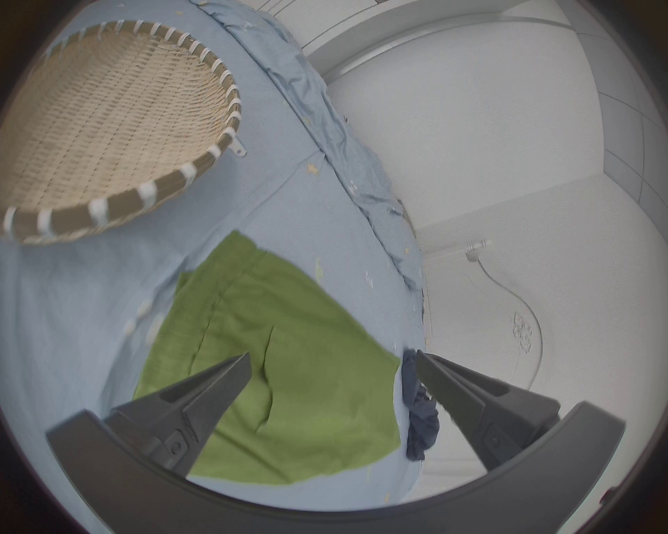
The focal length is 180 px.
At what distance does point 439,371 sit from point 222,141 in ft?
0.646

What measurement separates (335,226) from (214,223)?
0.844ft

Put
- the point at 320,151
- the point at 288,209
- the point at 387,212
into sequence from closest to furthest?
the point at 288,209 → the point at 320,151 → the point at 387,212

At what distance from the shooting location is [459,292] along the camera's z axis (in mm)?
999

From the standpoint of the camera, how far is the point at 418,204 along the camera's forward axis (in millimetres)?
1542

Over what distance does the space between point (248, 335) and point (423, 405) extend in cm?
59.5

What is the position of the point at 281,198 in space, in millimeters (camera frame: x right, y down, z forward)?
(-81, -107, 265)

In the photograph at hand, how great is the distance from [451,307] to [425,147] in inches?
47.64

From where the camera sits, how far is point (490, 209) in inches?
49.82

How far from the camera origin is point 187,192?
14.6cm

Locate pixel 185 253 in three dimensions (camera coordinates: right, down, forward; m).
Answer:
(-0.134, -0.012, 0.135)

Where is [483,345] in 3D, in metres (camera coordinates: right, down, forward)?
(0.782, 0.410, 0.725)

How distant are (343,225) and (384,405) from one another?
0.438 metres

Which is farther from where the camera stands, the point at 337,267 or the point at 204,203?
the point at 337,267

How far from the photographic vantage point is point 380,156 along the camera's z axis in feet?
4.261

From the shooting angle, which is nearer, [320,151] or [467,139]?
[320,151]

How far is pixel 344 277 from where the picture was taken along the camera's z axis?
1.196ft

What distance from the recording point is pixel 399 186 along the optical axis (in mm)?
1456

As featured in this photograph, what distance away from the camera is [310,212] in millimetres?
324

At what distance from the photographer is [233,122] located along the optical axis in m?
0.114

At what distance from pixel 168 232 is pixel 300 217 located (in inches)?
7.91

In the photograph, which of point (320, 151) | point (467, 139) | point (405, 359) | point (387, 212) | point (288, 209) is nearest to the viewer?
point (288, 209)
